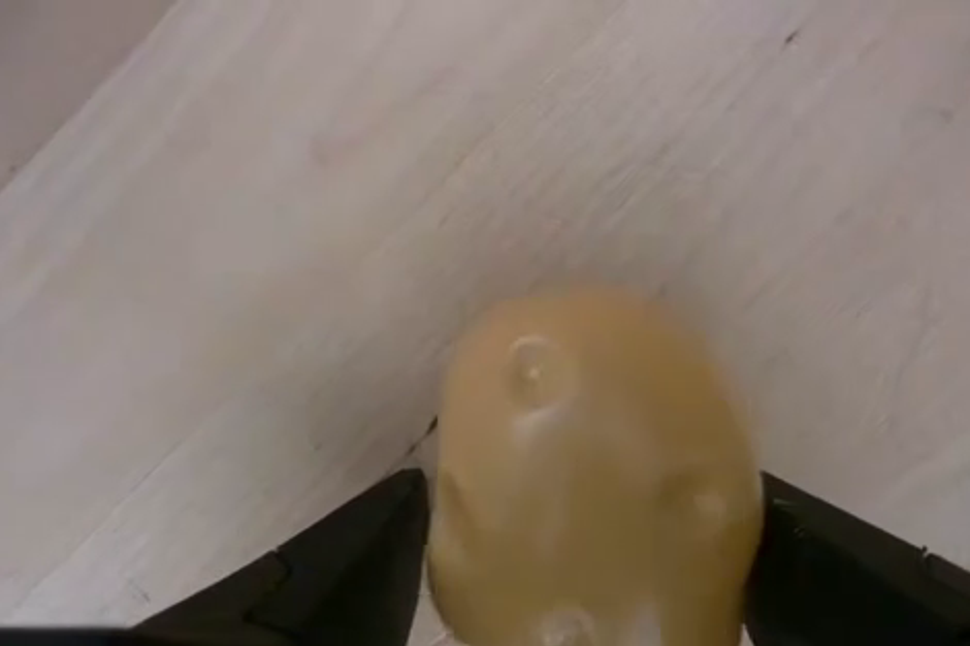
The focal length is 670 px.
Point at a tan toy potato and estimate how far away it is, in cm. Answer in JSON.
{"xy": [599, 496], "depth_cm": 7.9}
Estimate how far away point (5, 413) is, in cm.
10.4
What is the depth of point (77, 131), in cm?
9.9
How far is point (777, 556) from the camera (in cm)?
7.9
